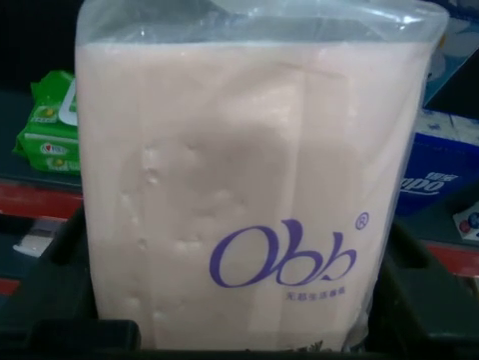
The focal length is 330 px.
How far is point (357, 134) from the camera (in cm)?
6.0
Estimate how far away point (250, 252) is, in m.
0.067
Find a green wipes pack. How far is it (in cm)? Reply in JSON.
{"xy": [48, 136], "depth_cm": 33.6}
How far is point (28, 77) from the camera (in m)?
0.451
